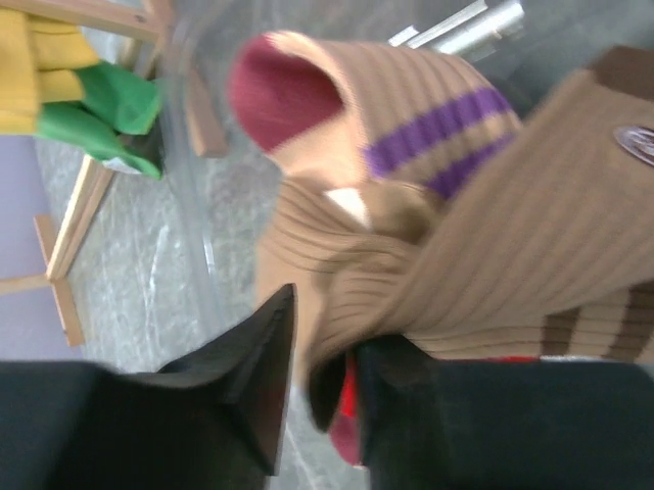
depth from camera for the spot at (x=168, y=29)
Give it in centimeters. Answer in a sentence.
The spot at (x=168, y=29) has a depth from the camera of 36.4 cm.
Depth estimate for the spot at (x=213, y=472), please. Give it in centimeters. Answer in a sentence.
Along the camera's viewing axis, the spot at (x=213, y=472) is 6.4 cm out.
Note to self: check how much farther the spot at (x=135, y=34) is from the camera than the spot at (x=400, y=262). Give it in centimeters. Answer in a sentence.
Taking the spot at (x=400, y=262) as the reference, the spot at (x=135, y=34) is farther away by 22.4 cm.
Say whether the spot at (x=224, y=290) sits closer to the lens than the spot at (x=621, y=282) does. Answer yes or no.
No.
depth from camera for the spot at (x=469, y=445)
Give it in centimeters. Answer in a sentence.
The estimated depth of the spot at (x=469, y=445) from the camera is 3.0 cm.
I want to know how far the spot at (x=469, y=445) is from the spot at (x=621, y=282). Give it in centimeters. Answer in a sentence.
The 3D distance between the spot at (x=469, y=445) and the spot at (x=621, y=282) comes to 10.7 cm.
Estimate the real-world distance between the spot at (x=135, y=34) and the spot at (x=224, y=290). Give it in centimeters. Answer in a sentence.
As the crow flies, the spot at (x=135, y=34) to the spot at (x=224, y=290) is 24.0 cm.
